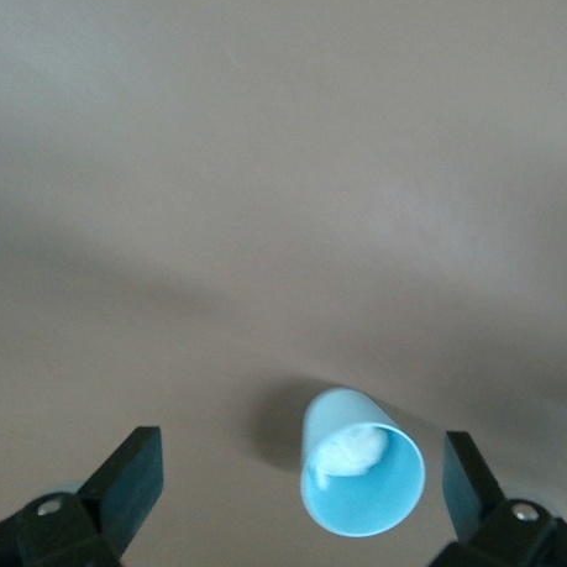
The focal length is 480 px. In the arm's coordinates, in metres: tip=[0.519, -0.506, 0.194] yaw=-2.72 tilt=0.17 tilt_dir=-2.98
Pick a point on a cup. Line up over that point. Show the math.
Cup: pixel (358, 505)
Where the gripper would land: (277, 328)
Error right in the picture: about 0.045 m
Error up in the picture: about -0.107 m
Picture right, in the arm's axes = (cos(yaw), sin(yaw)) = (cos(-2.72), sin(-2.72)) = (-0.912, -0.409)
Picture up, in the arm's axes = (-sin(yaw), cos(yaw)) = (0.409, -0.912)
Move = error right * picture right + error up * picture up = 0.045 * (-0.912, -0.409) + (-0.107) * (0.409, -0.912) = (-0.085, 0.079) m
Goal = tip + move = (0.519, -0.506) + (-0.085, 0.079) = (0.434, -0.427) m
Distance to move = sqrt((-0.085)^2 + 0.079^2) = 0.116 m
Lined up to begin with (within 0.02 m)? 0.116 >= 0.02, so no
